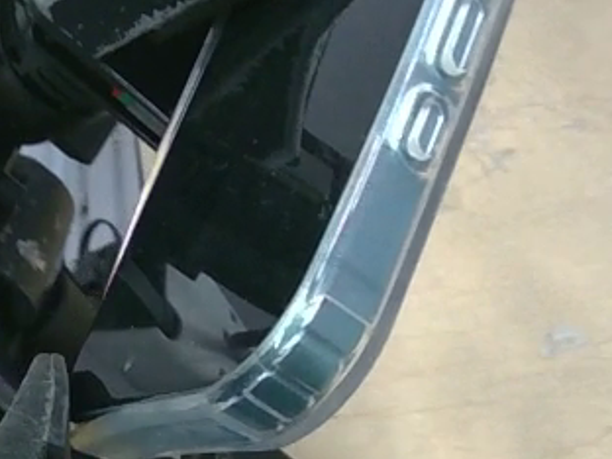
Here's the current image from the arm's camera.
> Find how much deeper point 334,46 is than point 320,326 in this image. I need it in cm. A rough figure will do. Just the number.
3
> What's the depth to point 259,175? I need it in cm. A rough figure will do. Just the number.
13
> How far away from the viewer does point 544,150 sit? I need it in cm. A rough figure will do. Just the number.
46
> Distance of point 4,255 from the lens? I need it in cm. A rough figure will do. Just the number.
35
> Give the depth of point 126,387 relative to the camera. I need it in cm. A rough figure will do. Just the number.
13
